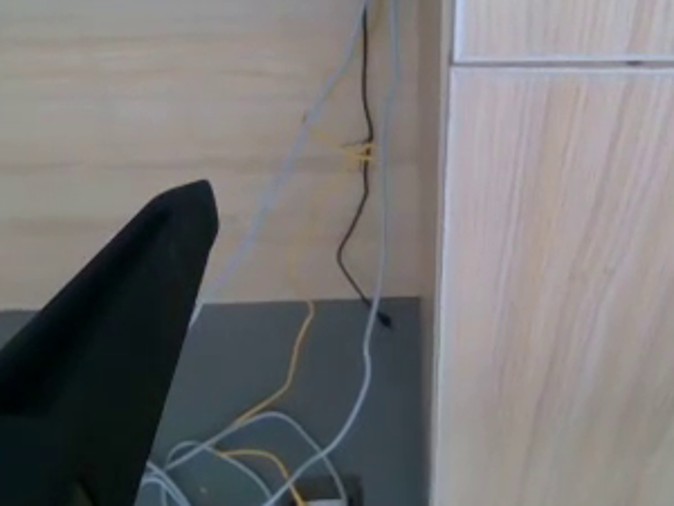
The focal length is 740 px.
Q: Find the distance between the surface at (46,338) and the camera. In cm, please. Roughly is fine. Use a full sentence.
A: The distance from the camera to the surface at (46,338) is 10 centimeters.
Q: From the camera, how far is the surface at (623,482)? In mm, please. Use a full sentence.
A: The surface at (623,482) lies at roughly 680 millimeters from the camera.
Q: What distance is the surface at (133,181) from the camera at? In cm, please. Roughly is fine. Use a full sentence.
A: In camera coordinates, the surface at (133,181) has a depth of 115 centimeters.
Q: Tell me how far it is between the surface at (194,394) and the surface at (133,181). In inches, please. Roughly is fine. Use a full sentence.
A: The surface at (194,394) and the surface at (133,181) sit about 13 inches from each other.
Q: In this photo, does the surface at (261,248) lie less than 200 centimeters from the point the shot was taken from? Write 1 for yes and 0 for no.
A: 1
